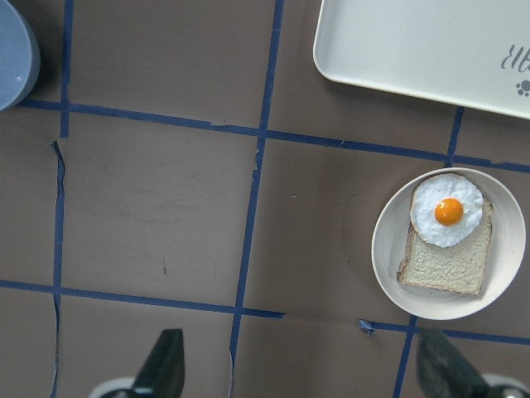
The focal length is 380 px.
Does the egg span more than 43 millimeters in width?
Yes.
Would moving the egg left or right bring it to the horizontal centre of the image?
Left.
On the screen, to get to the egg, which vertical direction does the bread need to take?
Up.
